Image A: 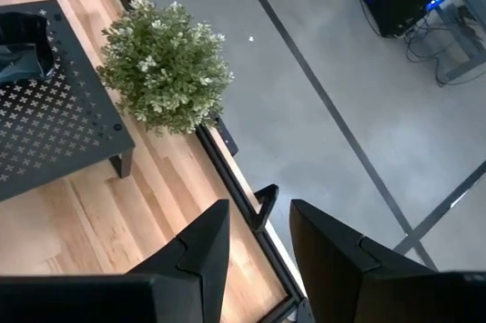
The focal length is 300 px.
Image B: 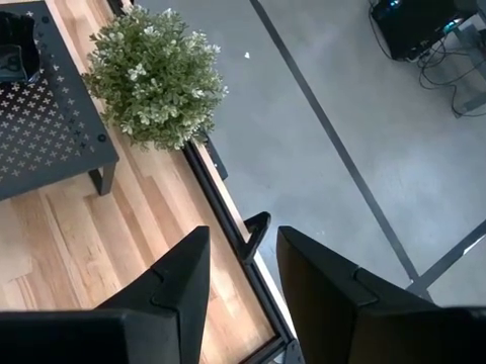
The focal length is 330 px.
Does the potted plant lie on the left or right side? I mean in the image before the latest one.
left
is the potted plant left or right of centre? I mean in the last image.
left
